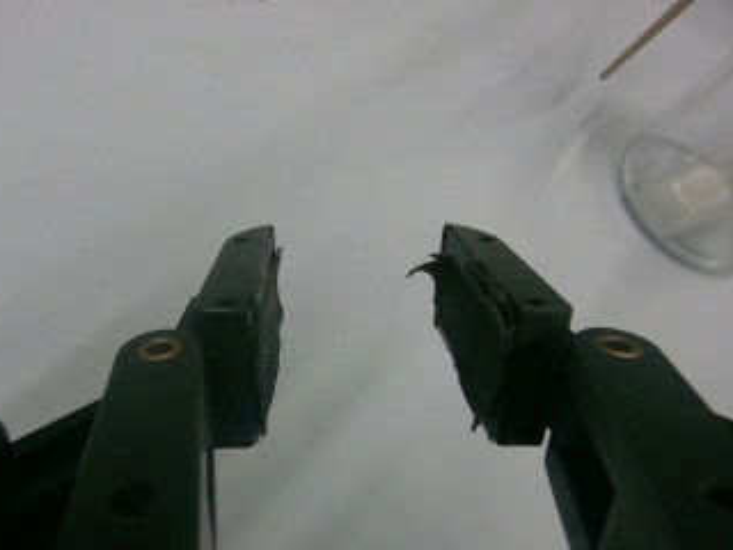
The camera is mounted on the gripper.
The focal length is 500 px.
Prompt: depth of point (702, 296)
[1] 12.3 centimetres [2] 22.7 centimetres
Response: 2

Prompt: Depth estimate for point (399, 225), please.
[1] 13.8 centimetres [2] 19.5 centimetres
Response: 2

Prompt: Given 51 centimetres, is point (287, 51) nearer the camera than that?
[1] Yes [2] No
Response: 1

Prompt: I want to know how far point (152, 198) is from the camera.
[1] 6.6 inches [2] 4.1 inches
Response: 1

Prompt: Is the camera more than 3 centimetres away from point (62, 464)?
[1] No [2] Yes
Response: 2

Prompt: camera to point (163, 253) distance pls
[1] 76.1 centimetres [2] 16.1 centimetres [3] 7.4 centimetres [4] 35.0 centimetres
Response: 2

